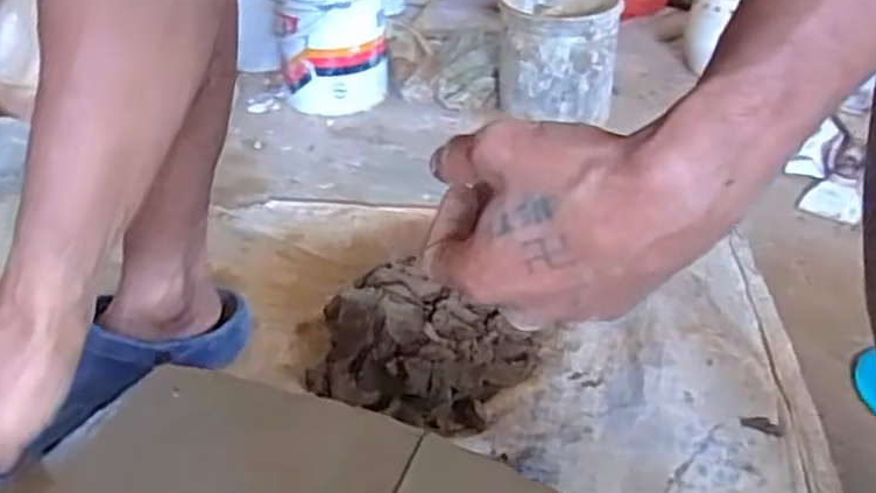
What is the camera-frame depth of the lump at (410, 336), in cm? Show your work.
Edge pixels: (323, 309), (531, 375)
Actual size across the view ≈ 20.7 cm
Size in pixels = √((531 - 323)² + (375 - 309)²) = 218 px
Focal length ≈ 790 px
Distance from the camera = focal length · actual size / size in pixels = 790 · 20.7 / 218 = 75.0 cm
